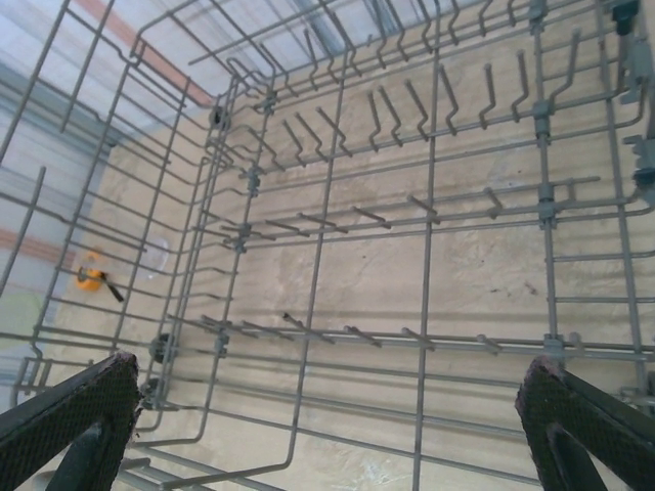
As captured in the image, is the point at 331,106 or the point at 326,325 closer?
the point at 326,325

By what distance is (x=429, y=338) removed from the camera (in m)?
0.333

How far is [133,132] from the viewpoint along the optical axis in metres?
0.801

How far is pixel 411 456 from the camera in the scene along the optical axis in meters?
0.311

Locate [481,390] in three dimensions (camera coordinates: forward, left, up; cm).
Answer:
(30.4, -11.9, -11.2)

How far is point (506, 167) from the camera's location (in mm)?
356

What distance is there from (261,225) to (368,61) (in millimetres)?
243

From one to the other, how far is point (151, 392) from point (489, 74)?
0.495m

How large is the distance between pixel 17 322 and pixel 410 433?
2.376 feet

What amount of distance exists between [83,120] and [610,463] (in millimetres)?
936

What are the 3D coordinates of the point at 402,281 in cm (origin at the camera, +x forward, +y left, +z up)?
(37.0, -7.1, -3.6)

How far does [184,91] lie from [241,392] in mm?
430

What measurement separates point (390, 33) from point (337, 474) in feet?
1.609

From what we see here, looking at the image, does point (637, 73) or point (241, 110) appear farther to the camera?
point (241, 110)

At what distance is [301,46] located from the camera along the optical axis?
555 millimetres

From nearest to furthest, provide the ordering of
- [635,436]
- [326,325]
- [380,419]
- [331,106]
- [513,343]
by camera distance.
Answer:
1. [635,436]
2. [513,343]
3. [380,419]
4. [326,325]
5. [331,106]

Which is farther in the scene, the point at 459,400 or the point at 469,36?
the point at 469,36

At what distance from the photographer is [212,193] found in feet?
1.720

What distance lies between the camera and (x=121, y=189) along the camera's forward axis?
72.9cm

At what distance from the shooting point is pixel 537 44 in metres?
0.341

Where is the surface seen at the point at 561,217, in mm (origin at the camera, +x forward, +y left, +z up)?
(315, -186, 20)

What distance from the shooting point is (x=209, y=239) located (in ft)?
1.777

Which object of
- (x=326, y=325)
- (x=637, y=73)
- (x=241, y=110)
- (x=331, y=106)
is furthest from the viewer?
(x=241, y=110)
